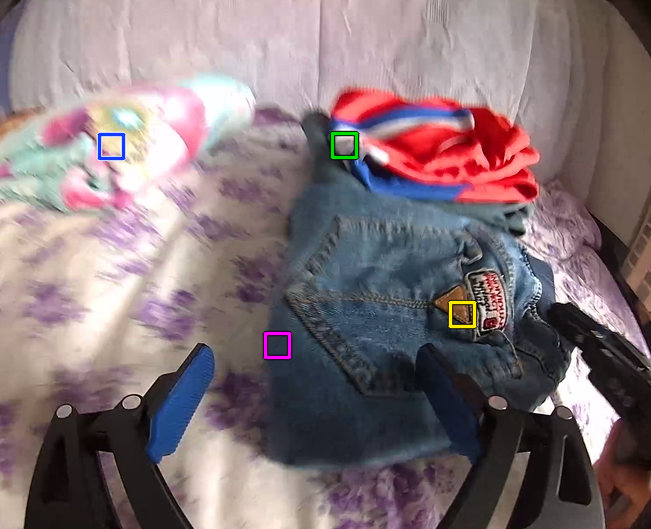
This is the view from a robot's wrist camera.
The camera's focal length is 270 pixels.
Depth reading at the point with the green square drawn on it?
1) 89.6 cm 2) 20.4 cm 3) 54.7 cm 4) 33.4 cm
2)
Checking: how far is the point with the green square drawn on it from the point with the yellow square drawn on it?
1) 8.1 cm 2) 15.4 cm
2)
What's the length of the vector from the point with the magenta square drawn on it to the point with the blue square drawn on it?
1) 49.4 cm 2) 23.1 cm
2)
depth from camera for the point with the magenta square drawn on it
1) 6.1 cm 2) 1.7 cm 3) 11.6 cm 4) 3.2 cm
3)
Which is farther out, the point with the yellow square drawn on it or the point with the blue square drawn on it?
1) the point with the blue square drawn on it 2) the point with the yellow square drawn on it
1)
